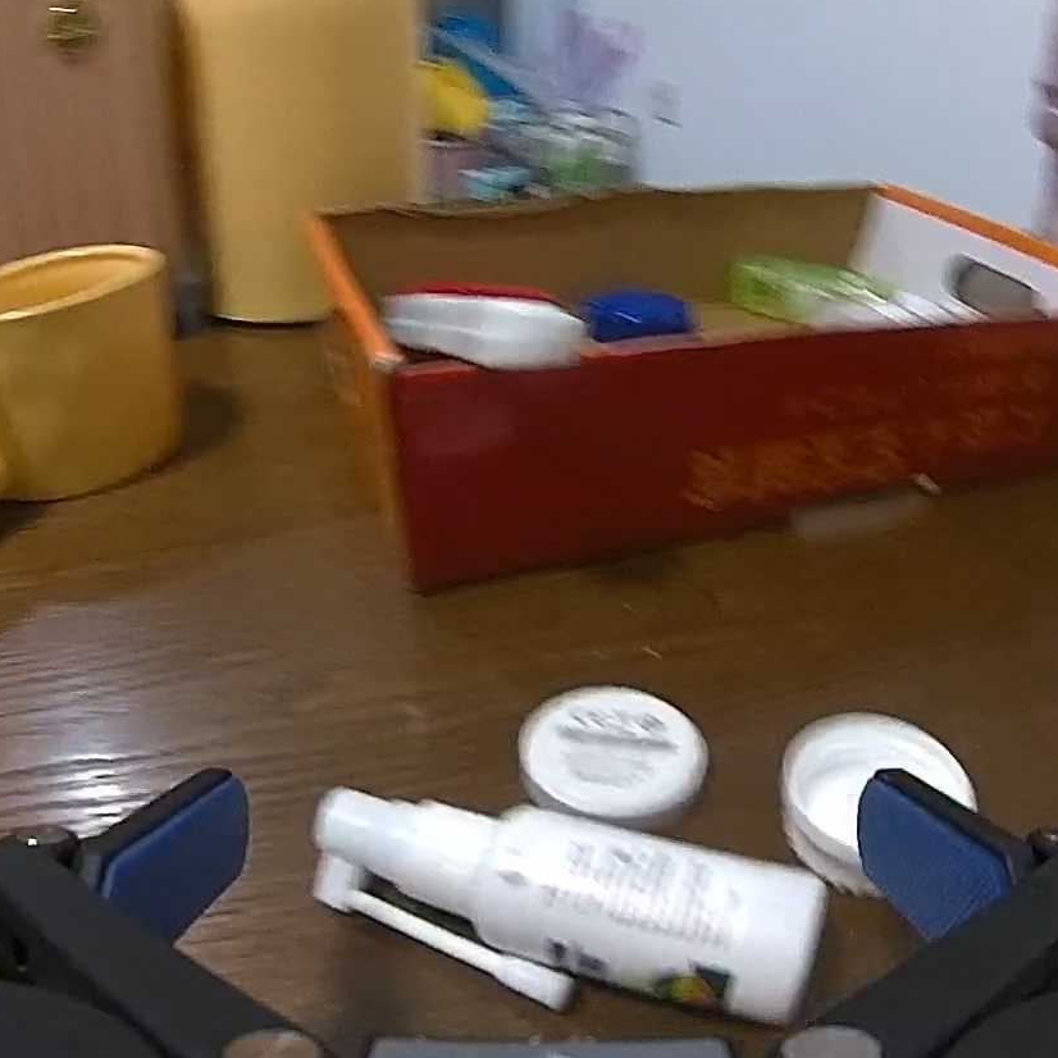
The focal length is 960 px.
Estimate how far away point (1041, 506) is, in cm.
32.9
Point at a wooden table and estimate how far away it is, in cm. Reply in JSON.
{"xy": [49, 662], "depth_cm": 25.2}
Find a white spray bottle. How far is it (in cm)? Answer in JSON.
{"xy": [638, 899], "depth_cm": 15.7}
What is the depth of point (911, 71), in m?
1.147
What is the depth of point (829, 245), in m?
0.522
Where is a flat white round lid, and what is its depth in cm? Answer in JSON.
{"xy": [615, 755], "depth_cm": 21.2}
